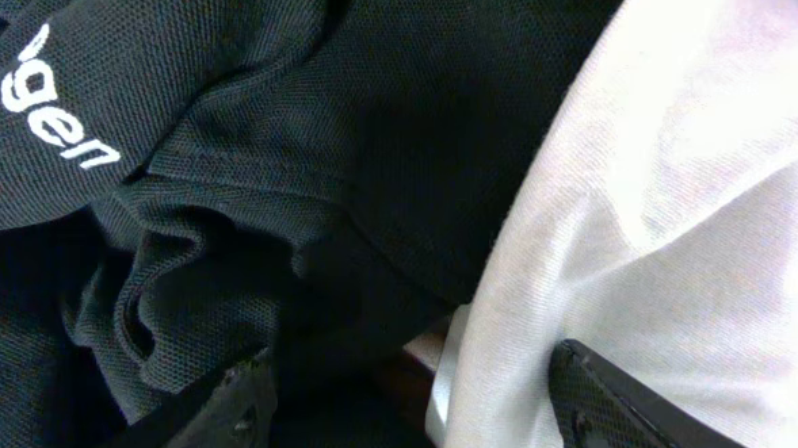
lateral correction for the white fabric @ <669, 256> (cm) ... 5 to the right
distance from camera to the white fabric @ <669, 256> (cm) ... 8
in-hand camera vertical offset from the gripper axis to the white fabric @ <669, 256> (cm) ... 3 up
